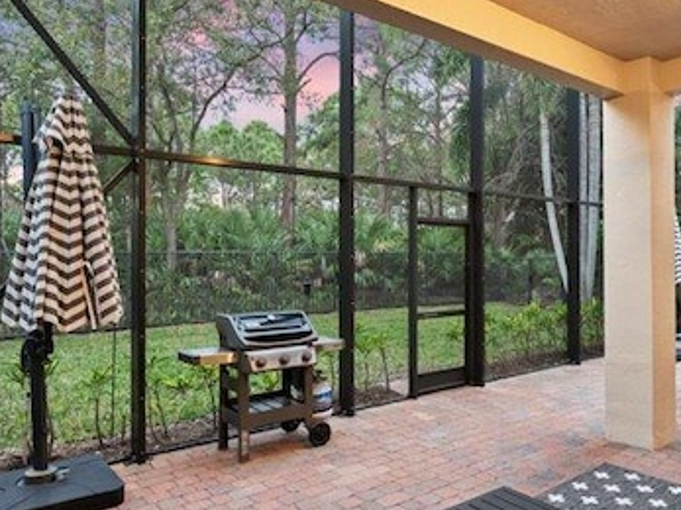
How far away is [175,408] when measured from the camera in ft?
15.8

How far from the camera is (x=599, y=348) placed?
7.69 meters

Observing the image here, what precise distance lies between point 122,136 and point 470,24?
2.60 m

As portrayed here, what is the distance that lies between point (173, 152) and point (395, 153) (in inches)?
85.3

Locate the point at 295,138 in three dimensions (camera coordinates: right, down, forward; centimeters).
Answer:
(-36, -104, 523)

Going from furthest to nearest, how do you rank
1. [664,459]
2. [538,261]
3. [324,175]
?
1. [538,261]
2. [324,175]
3. [664,459]

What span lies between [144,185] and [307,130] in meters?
1.52

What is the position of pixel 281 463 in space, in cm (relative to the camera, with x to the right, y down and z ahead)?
(-38, 149, 425)

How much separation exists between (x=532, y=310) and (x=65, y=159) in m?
5.34

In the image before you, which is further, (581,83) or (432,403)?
(432,403)

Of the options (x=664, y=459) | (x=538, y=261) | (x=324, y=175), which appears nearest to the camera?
(x=664, y=459)

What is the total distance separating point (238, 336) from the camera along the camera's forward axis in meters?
4.33

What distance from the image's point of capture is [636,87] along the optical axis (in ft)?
13.4

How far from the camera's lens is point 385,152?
570 cm

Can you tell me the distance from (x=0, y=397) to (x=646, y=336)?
4.50 meters

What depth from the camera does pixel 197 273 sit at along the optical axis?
479cm

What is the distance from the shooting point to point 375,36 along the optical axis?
5.63 metres

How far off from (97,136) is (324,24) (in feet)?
7.41

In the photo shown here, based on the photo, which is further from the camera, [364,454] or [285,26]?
[285,26]

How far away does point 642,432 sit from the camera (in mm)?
4072

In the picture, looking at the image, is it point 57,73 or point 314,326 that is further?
point 314,326

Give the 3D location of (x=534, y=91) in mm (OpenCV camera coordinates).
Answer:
(2461, -2067, 6894)

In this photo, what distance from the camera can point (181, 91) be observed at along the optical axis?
471 centimetres
